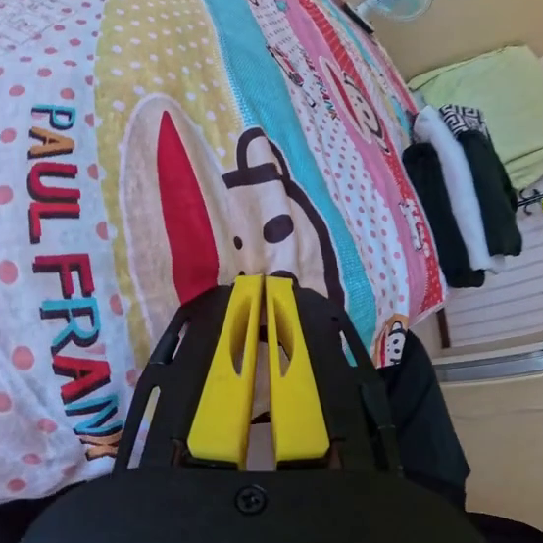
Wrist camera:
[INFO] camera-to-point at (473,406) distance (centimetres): 117.3
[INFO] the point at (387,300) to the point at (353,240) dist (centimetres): 8.0
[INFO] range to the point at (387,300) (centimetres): 29.0
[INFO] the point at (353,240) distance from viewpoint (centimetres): 27.1
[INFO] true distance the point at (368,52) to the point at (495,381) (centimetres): 192.4
